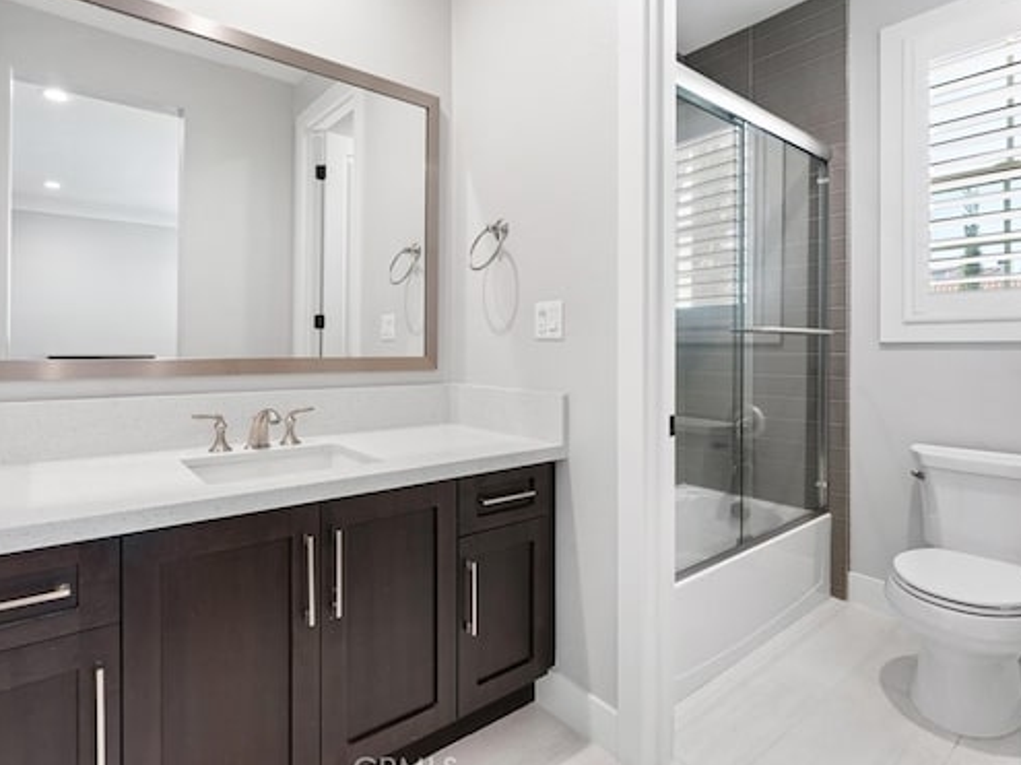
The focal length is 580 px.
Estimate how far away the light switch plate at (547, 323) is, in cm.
178.5
